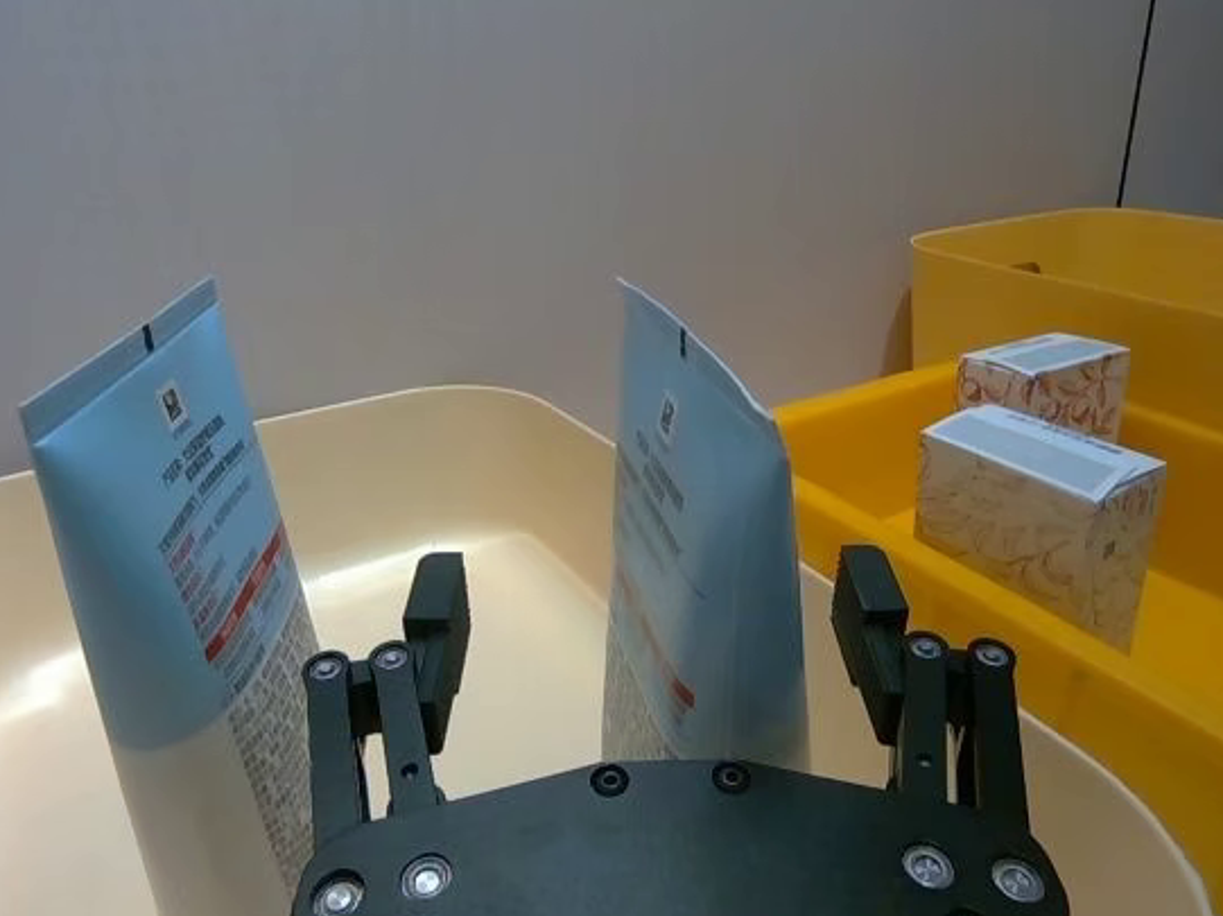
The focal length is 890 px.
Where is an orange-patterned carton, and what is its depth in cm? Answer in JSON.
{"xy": [1059, 378], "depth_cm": 33.7}
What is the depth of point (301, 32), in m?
0.332
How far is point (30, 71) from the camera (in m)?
0.298
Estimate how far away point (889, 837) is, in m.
0.121
